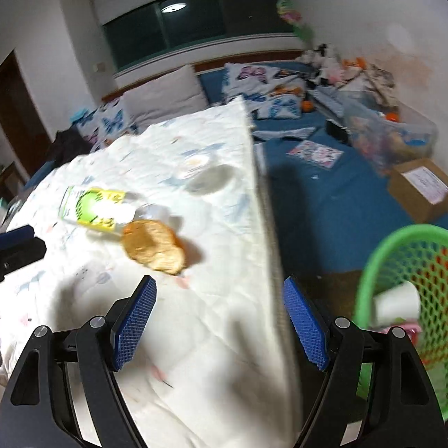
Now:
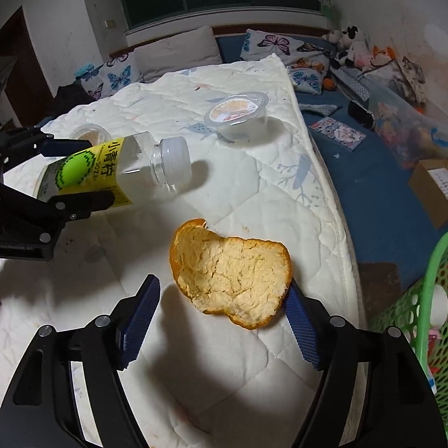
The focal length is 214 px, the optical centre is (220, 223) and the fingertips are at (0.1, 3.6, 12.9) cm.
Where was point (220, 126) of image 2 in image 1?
[183, 182]
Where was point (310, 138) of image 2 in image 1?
[259, 176]
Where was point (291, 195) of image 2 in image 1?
[230, 227]
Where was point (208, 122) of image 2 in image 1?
[175, 179]
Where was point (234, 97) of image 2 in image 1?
[195, 154]
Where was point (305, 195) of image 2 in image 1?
[240, 226]
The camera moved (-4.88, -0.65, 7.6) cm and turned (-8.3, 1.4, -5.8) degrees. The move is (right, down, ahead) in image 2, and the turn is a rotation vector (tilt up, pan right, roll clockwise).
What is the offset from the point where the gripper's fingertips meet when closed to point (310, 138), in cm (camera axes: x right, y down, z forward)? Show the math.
In image 1: (259, 176)
Lens distortion: too large to triangulate
Depth by eye ≈ 21.6 cm
Right of the camera ≈ 10.4 cm
Down from the camera ≈ -9.8 cm
From the fingertips = (right, down, depth) − fingertips = (10.4, -9.8, 21.6) − (0.1, 3.6, 12.9) = (10.3, -13.4, 8.7) cm
Between the fingers? no
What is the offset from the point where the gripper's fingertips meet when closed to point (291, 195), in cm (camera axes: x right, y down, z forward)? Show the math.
In image 1: (230, 227)
Lens distortion: small
Corrected for the turn = (230, 227) rotated by (8.3, -1.4, 5.8) degrees = (226, 197)
Parallax in x = 226 − 291 = -65 px
Pixels from centre = 226 − 220 = 6 px
Depth = (focal length × move right − pixels from centre × move ahead) ÷ parallax = (214 × (-4.88) − 6 × 7.6) ÷ (-65) = (-1044.32 − 45.6) ÷ (-65) = -1089.92 ÷ (-65) = 16.8 cm
Right of the camera ≈ 5.9 cm
Down from the camera ≈ -2.3 cm
From the fingertips = (right, down, depth) − fingertips = (5.9, -2.3, 16.8) − (0.1, 3.6, 12.9) = (5.8, -5.9, 3.9) cm
Between the fingers? no
